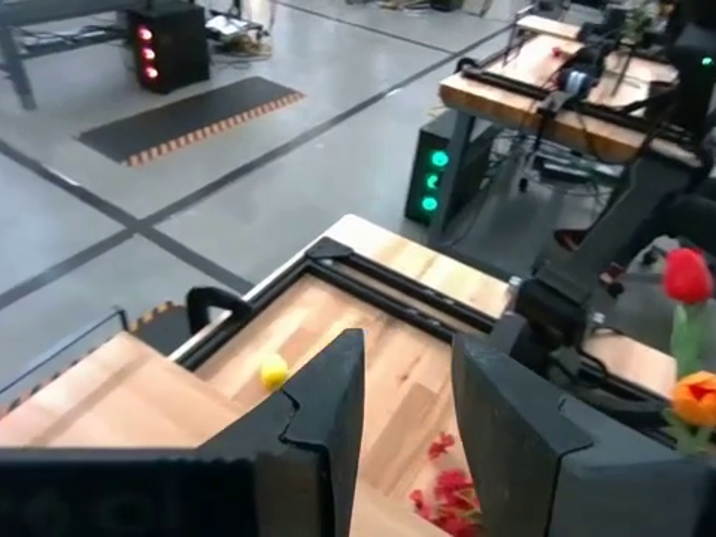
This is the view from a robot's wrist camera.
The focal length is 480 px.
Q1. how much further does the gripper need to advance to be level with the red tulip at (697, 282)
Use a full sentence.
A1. Only counting the approach direction, the red tulip at (697, 282) is forward of the fingertip plane by 31.2 centimeters.

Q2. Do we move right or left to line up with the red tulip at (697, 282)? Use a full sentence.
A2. The lateral correction needed for the red tulip at (697, 282) is to the right.

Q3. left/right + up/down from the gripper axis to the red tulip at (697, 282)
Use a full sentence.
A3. The sideways and vertical offset from the gripper's axis to the red tulip at (697, 282) is 28.8 centimeters right and 10.3 centimeters down.

